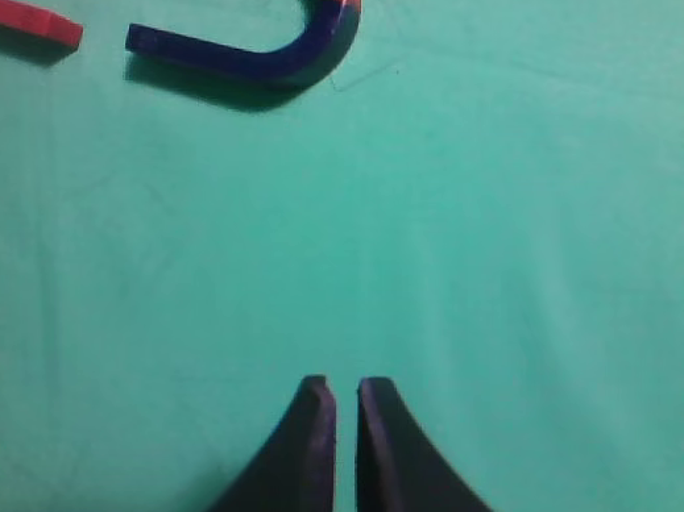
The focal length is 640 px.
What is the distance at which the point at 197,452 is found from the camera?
0.953 feet

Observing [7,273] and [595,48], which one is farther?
[7,273]

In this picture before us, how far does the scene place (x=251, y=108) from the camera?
0.283 m

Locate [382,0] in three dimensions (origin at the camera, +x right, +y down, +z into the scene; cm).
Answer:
(1.8, -11.0, 27.4)

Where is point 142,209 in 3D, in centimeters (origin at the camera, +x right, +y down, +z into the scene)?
(-9.1, -2.1, 29.6)

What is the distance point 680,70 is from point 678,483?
0.158 metres

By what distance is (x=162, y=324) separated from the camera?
295 mm

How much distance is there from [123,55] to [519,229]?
193 millimetres

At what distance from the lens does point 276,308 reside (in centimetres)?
28.3

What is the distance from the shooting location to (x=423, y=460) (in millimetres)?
88

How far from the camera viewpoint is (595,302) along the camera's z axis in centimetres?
25.7

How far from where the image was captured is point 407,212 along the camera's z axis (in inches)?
10.82

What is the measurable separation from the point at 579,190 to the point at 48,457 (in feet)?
0.870

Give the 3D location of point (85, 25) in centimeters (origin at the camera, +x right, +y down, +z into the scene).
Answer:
(-11.8, -10.6, 29.7)

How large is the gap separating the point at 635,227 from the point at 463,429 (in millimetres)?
106

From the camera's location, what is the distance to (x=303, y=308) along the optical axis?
28.2 cm

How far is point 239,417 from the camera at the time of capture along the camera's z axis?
286mm

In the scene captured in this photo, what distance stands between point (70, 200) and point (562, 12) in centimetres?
23.2

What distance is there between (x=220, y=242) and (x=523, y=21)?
0.520 feet

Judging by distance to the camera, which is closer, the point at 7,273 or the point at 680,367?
the point at 680,367
